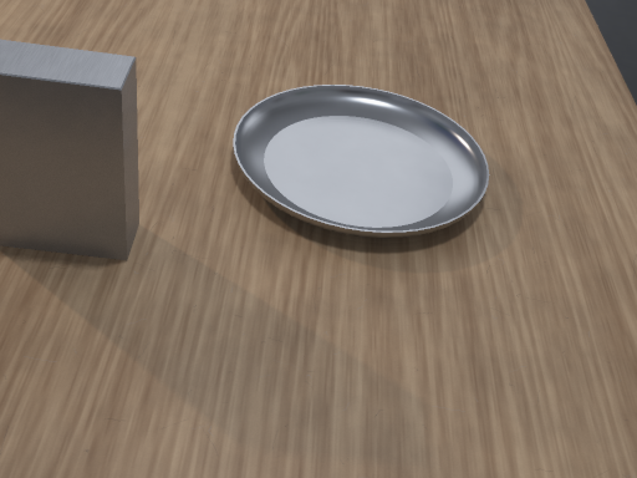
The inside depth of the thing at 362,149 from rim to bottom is 1.6 centimeters.
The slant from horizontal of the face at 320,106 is 21°.
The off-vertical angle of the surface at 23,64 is 90°.
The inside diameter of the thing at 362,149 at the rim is 19.9 centimeters.
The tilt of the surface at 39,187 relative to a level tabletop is 90°.
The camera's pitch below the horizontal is 40°.
